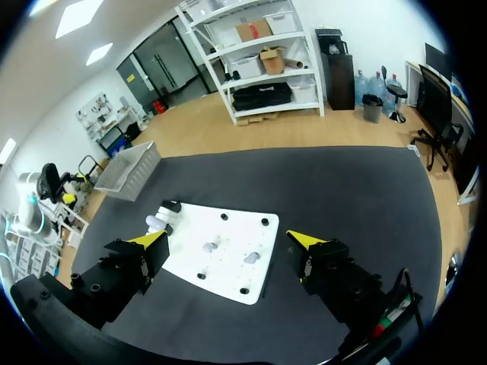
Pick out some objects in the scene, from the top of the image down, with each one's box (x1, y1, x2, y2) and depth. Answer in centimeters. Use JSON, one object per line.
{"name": "cardboard box", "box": [260, 46, 286, 75], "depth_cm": 125.1}
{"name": "black cabinet", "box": [321, 52, 355, 110], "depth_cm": 116.5}
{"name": "white plastic bin", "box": [231, 53, 265, 79], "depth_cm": 139.3}
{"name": "white metal shelf", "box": [221, 67, 314, 90], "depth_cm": 130.7}
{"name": "white plastic bin", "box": [287, 76, 317, 103], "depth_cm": 145.3}
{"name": "black bag", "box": [233, 83, 291, 111], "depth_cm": 179.9}
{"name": "white metal shelf", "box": [234, 101, 320, 117], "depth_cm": 165.4}
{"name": "black bag", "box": [125, 122, 141, 142], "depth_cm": 374.7}
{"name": "white plastic bin", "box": [94, 141, 161, 202], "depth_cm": 51.8}
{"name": "white board", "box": [156, 203, 279, 305], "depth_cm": 25.5}

